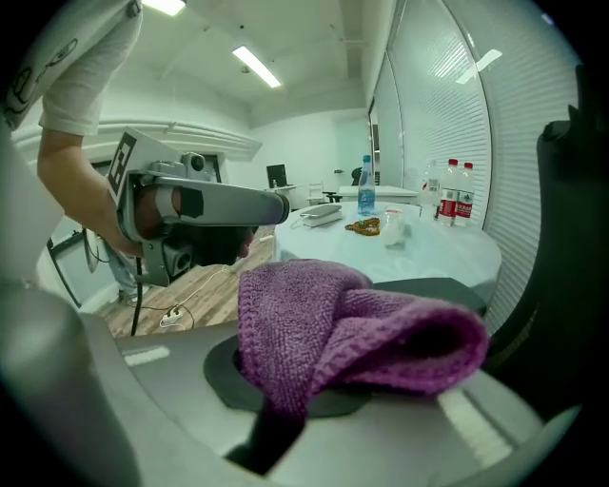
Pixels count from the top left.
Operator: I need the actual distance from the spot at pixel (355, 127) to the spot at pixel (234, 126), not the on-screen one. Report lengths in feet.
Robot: Straight line: 9.6 feet.
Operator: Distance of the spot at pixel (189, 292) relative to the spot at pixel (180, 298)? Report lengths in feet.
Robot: Straight line: 0.4 feet.
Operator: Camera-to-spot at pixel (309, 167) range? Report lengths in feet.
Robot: Approximately 11.2 feet.
